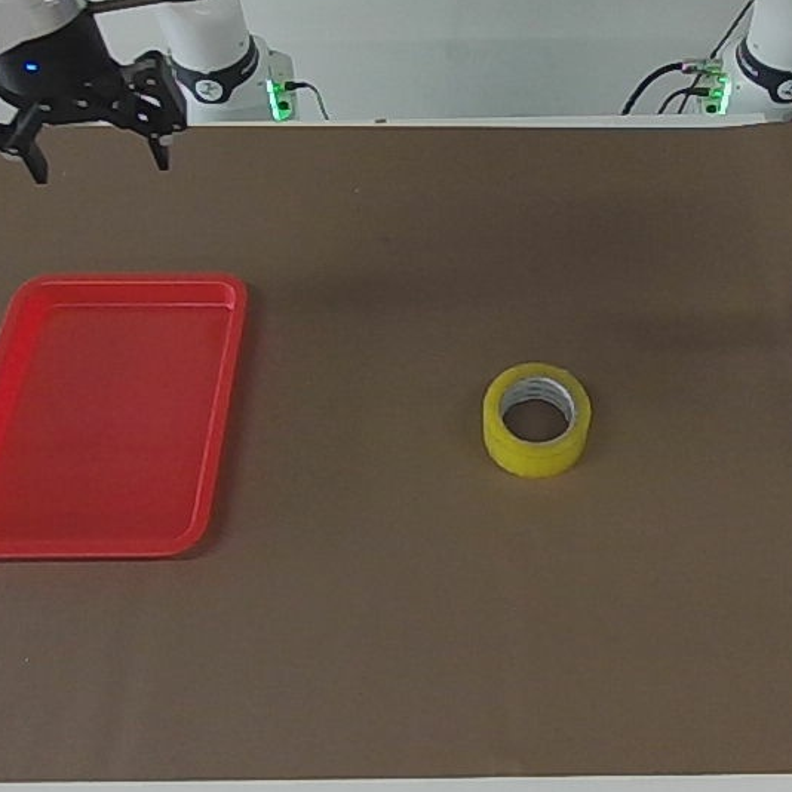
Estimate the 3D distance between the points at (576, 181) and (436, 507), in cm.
48.2
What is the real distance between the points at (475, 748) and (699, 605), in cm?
24.6
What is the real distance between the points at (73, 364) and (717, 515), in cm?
71.5
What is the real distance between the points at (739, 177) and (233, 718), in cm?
86.3
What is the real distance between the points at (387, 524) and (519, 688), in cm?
20.3
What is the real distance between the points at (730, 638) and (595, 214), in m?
0.535
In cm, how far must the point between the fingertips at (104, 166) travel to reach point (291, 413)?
36.0
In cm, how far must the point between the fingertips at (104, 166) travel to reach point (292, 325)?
36.2
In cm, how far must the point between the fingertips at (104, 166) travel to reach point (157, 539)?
36.8
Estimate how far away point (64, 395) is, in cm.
98.9
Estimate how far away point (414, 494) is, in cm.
92.9
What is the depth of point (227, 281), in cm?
105.7
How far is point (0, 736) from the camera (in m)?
0.792
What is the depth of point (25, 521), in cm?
90.4
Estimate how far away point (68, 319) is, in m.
1.044
